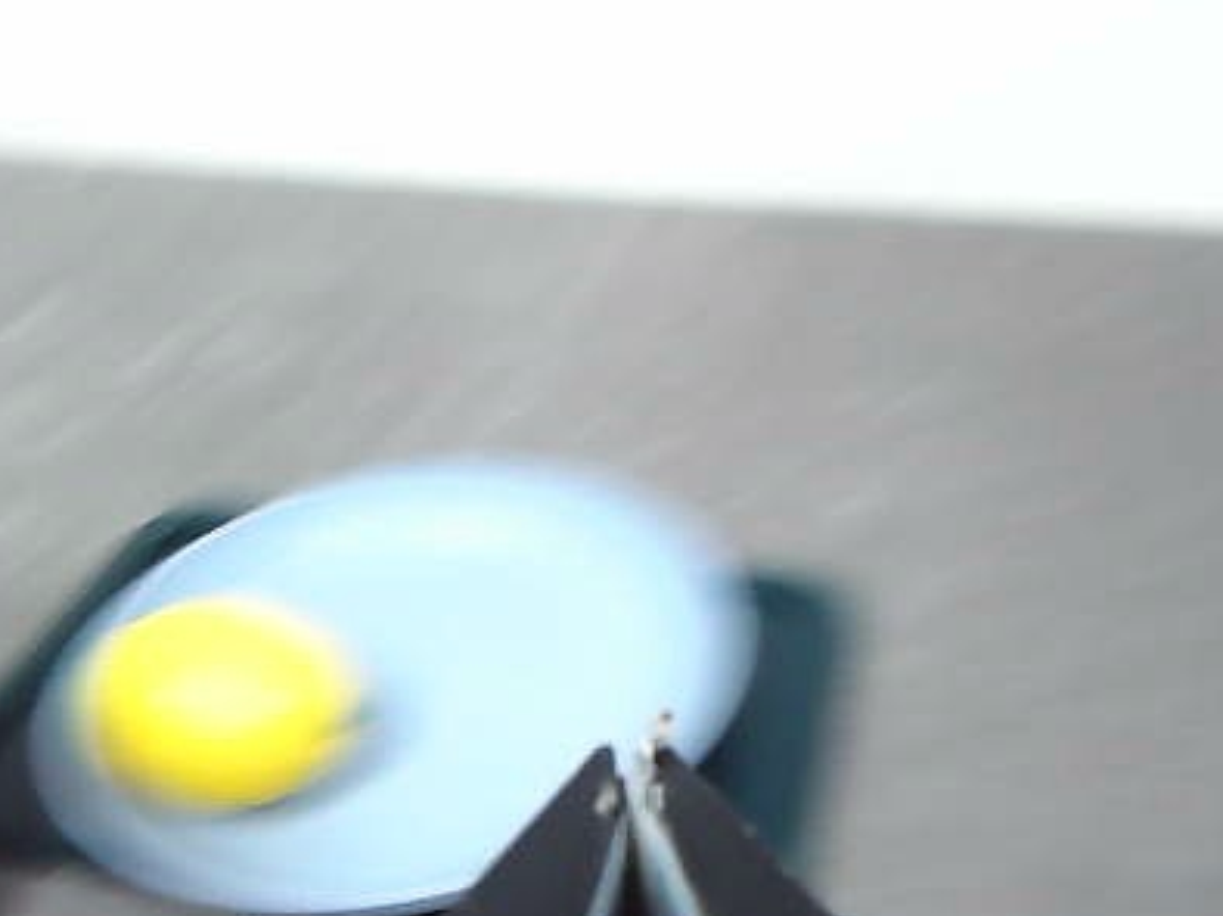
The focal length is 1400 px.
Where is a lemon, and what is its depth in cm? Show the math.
Position in the image: (218, 703)
Endpoints: (82, 703), (358, 703)
Size in pixels = 358 − 82 = 276 px
Physical size ≈ 7.4 cm
Distance from the camera = focal length × physical size / size in pixels = 1400 × 7.4 / 276 = 37.5 cm
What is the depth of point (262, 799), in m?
0.39
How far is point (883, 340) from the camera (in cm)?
62.9
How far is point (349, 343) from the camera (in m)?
0.64
